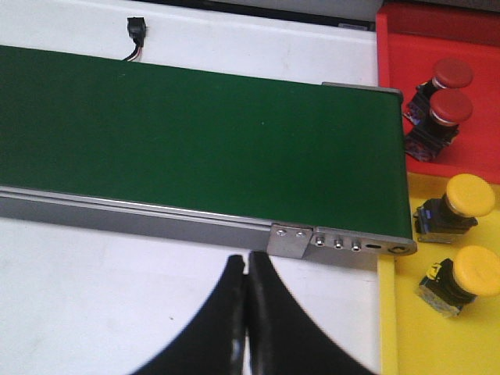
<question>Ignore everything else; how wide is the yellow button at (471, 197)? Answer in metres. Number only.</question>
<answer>0.037</answer>
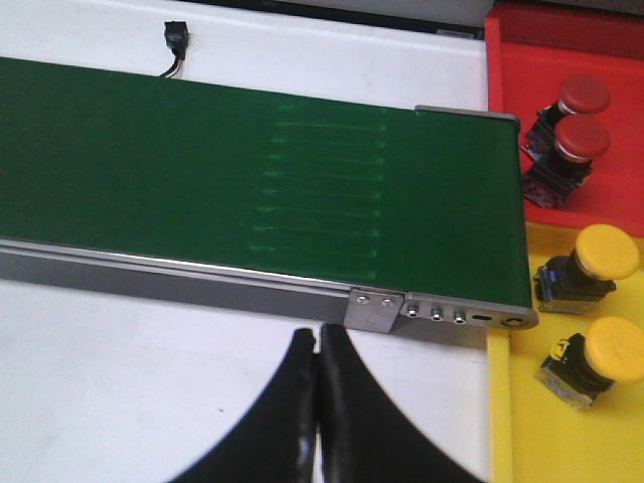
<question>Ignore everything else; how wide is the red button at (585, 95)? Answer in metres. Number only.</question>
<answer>0.037</answer>
